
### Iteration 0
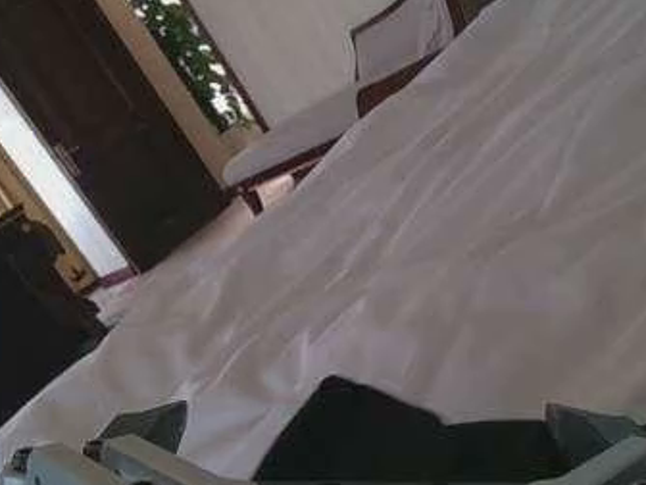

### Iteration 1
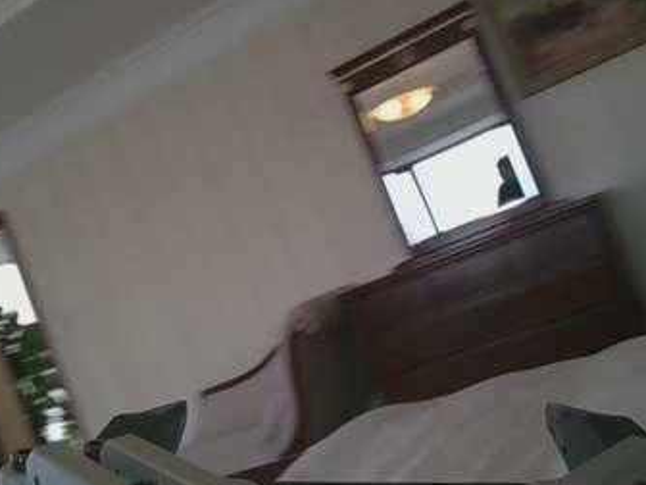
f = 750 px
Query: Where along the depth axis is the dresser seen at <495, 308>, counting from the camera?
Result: 304.7 cm.
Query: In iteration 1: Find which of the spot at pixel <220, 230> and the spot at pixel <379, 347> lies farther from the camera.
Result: The spot at pixel <220, 230>.
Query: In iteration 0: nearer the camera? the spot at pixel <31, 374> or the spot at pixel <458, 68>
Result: The spot at pixel <458, 68>.
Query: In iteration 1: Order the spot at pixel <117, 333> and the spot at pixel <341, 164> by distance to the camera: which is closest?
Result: The spot at pixel <341, 164>.
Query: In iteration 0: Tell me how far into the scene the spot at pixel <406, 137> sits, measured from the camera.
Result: 87.8 cm.
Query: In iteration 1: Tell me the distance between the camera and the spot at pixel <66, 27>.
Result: 346.7 cm.
